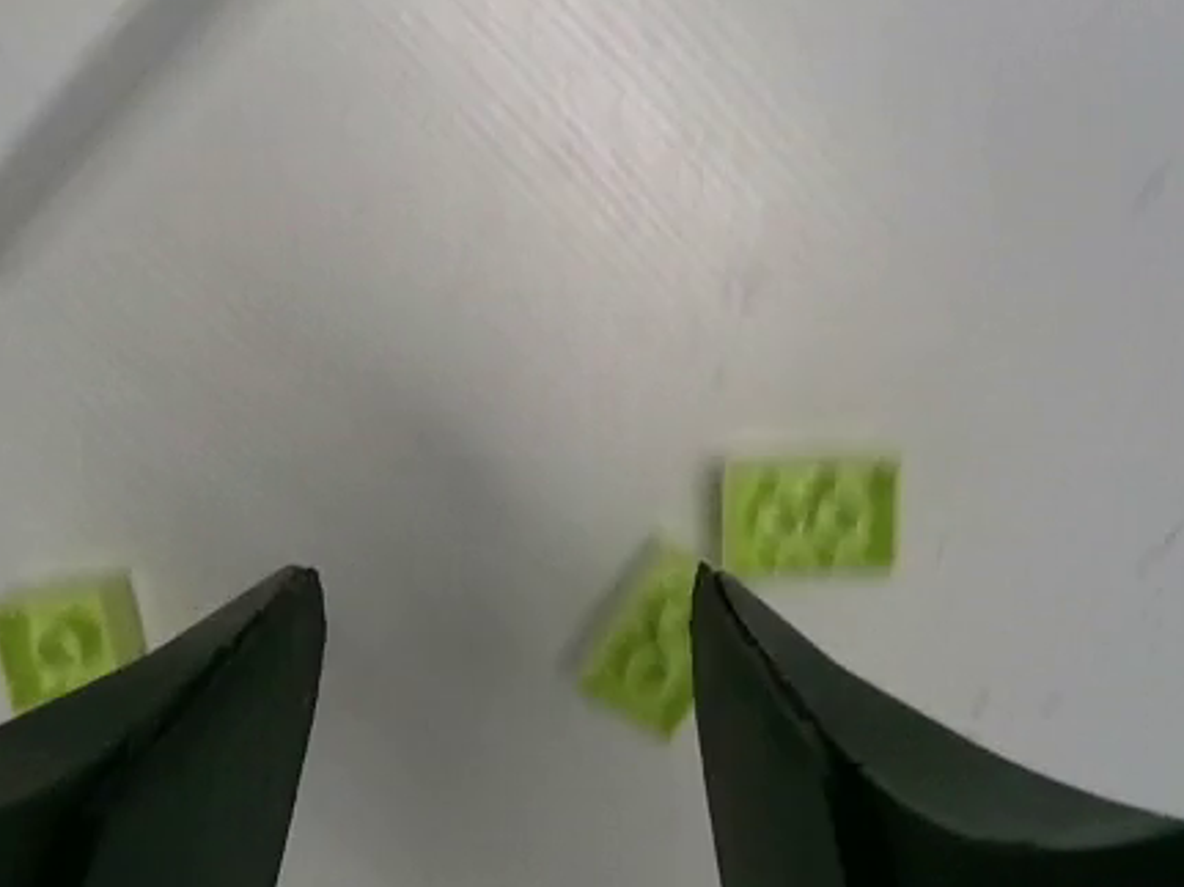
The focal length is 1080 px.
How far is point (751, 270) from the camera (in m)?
0.288
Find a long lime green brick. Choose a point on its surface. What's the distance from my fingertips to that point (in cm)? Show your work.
Where the fingertips would meet: at (504, 592), depth ~ 14.9 cm
Long lime green brick: at (70, 632), depth ~ 29.1 cm
Ahead = object depth - fingertip depth = 29.1 - 14.9 = 14.2 cm
Right of the fingertips ~ -12.4 cm
Down from the fingertips ~ 2.7 cm
Distance = sqrt(ahead**2 + right**2 + down**2) = sqrt(14.2**2 + (-12.4)**2 + 2.7**2) = 19.0 cm
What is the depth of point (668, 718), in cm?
30.3
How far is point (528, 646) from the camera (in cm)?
31.0
